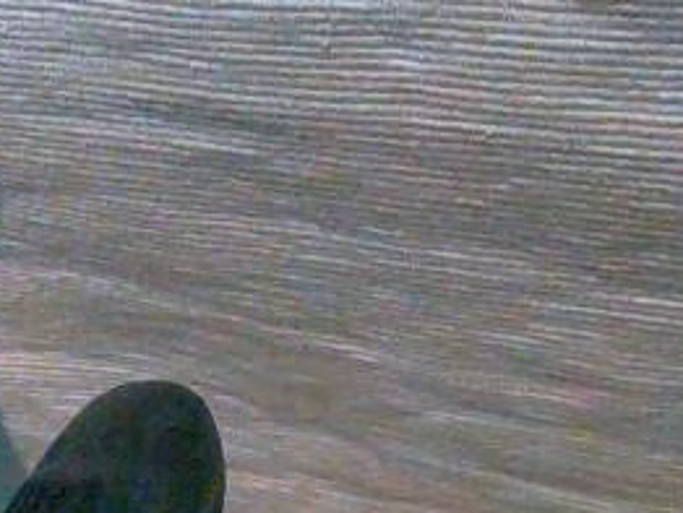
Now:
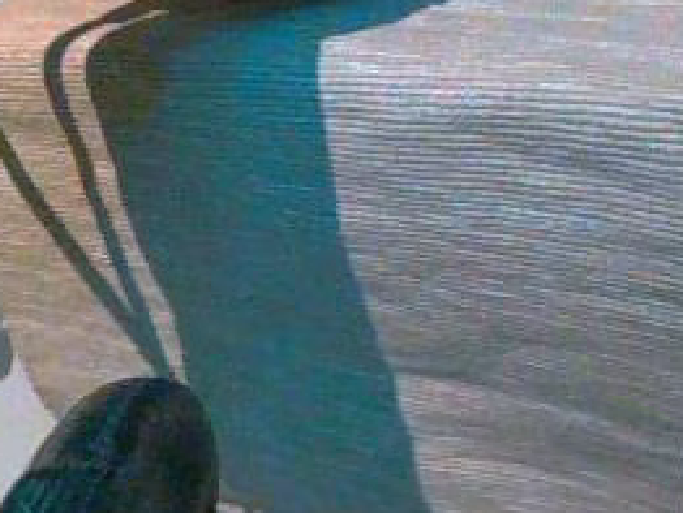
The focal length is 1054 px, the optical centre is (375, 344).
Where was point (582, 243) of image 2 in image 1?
[45, 47]
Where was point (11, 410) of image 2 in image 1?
out of view
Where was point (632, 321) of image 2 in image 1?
[119, 147]
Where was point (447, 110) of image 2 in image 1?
out of view
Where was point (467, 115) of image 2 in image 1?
out of view
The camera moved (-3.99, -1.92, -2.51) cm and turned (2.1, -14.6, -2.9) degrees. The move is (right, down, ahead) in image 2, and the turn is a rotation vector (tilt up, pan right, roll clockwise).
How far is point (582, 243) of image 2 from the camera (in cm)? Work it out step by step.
Match in image 1: (45, 47)
Lens distortion: small
With the camera's turn undone = (45, 47) rotated by (-2.1, 14.6, 2.9) degrees = (339, 91)
Parallax in x = 339 - 582 = -243 px
Pixels from centre = 339 - 375 = -36 px
Depth = (focal length * move right - pixels from centre * move ahead) / parallax = (1054 * (-3.99) - (-36) * (-2.51)) / (-243) = (-4205.46 - 90.36) / (-243) = -4295.82 / (-243) = 17.7 cm
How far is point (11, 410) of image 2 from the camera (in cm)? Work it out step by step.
Match in image 1: out of view, so can't triangulate
Estimated depth ≈ 40.0 cm
